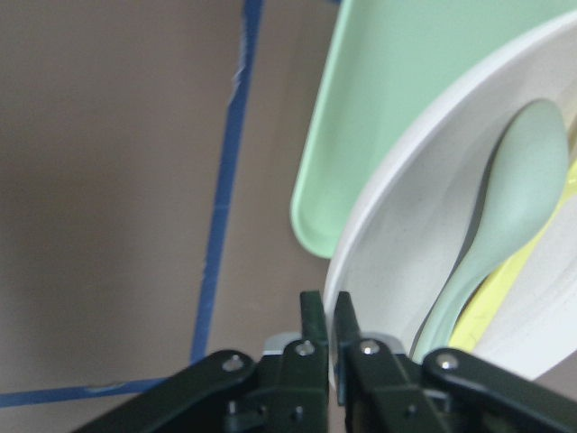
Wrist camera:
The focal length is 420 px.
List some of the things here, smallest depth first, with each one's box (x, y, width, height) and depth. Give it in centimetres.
1. light green spoon: [413, 100, 155, 262]; 15.0 cm
2. yellow utensil: [449, 161, 128, 191]; 18.9 cm
3. light green tray: [291, 0, 286, 258]; 24.0 cm

